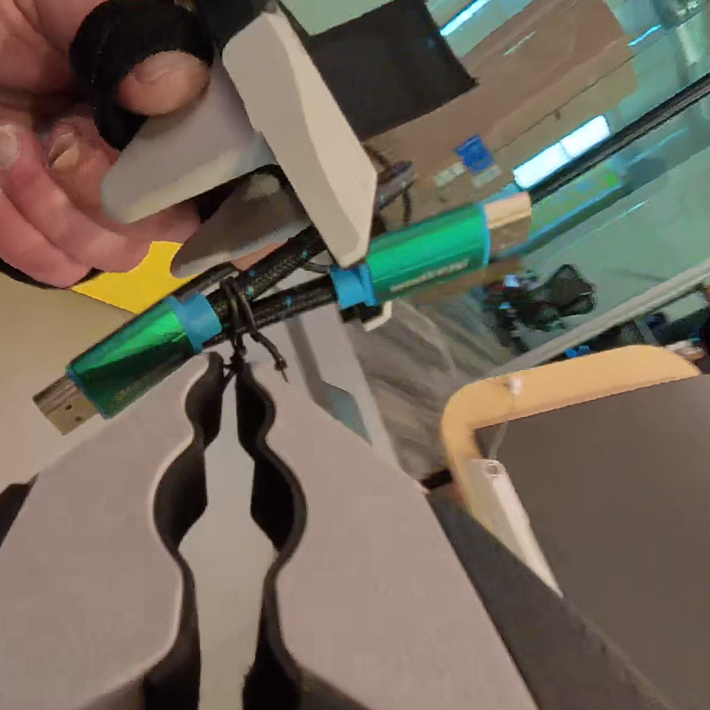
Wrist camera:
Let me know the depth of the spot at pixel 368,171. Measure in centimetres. 15.2 cm
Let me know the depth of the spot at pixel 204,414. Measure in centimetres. 11.6 cm
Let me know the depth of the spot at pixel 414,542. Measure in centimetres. 8.7 cm
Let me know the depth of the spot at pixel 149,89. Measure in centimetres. 15.7 cm
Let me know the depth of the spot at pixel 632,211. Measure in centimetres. 552.2 cm
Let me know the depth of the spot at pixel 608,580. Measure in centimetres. 48.8 cm
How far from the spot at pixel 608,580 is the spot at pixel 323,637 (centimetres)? 47.0 cm
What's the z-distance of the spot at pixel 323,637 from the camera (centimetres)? 7.1 cm
